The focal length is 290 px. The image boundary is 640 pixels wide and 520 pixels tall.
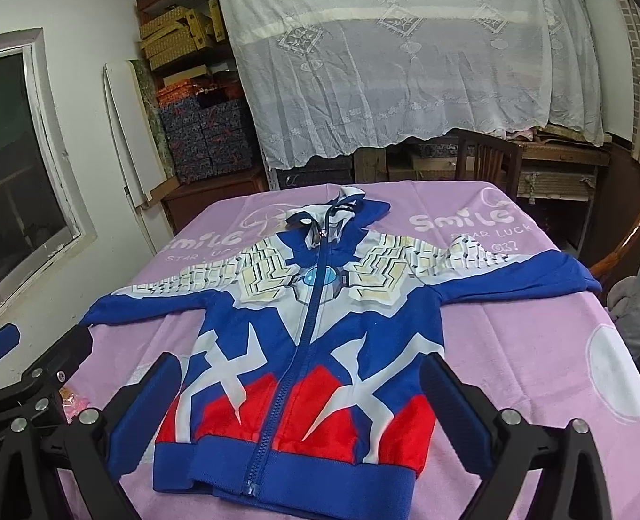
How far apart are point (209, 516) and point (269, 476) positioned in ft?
0.240

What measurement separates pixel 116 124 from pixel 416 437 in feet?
5.279

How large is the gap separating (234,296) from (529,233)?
55.4 cm

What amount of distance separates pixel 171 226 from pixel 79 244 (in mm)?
616

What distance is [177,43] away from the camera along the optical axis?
1.071m

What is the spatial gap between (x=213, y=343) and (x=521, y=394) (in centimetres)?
34.9

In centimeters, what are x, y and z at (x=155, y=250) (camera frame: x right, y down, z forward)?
(-91.1, -6.1, 143.2)

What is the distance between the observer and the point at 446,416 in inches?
3.24

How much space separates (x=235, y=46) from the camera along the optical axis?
0.974 meters

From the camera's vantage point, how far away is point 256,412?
23.7cm

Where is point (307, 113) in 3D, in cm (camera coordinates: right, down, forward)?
(-4.5, -62.1, 111.5)

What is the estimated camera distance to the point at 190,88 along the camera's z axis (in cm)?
127.7

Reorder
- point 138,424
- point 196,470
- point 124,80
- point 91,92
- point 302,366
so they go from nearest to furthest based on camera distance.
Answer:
point 138,424 < point 196,470 < point 302,366 < point 91,92 < point 124,80

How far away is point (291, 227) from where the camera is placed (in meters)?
0.611

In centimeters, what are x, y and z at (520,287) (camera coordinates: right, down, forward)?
(28.7, 3.4, 34.0)

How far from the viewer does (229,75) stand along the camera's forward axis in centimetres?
154.6

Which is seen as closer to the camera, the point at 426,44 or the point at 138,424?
the point at 138,424

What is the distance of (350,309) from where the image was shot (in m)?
0.376

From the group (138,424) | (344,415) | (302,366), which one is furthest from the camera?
(302,366)

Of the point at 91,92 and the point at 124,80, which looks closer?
the point at 91,92

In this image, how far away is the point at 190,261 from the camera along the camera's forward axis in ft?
1.868

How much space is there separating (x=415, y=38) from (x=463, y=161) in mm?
563

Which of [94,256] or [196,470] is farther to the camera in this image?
[94,256]
